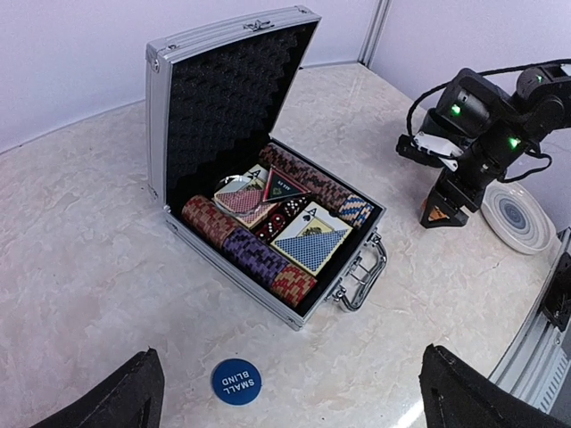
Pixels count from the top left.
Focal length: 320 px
Prompt: Left of the end effector or right of it, where's the case near [220, 78]?
Response: left

Prompt: TCP to the blue chip near [236, 381], side/vertical/depth components (m)? No need to be exact. Number only. Use signs: + is right and down and forward.
Response: -0.05, 0.18, 0.12

Prompt: how far forward along the approach axis is the black triangle near [282, 187] relative to the finger tips
Use m. No need to be exact. Number only.
Response: 0.32

Prompt: Verify: TCP axis passes within 0.03 m of the black triangle near [282, 187].
Response: No

Prompt: Estimate how far from the lens the case near [220, 78] is. Use m. No need to be exact. Number only.
Response: 0.28

